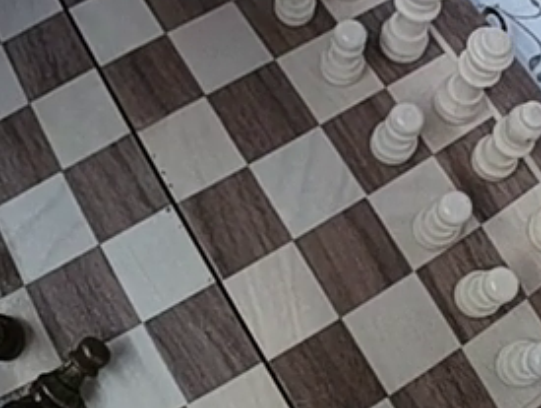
- From the camera's point of view, which is nearer: the spot at <402, 66> or the spot at <187, 349>?
= spot at <187, 349>
- Find the depth of the spot at <52, 280>. Give it in meters. Just the number.
= 0.218
- How far is the spot at <272, 231> away from the spot at <187, 349> (meters)? Just the number.
= 0.048
- What distance is the spot at <250, 184> from the camera at (meters)? Just the number.
= 0.230
- Please report the distance between the lens and the spot at <113, 209>. Give it in meters. Just the number.
= 0.226
- Estimate how far from the lens the spot at <24, 8> is. Give it in meters. Just the number.
= 0.246
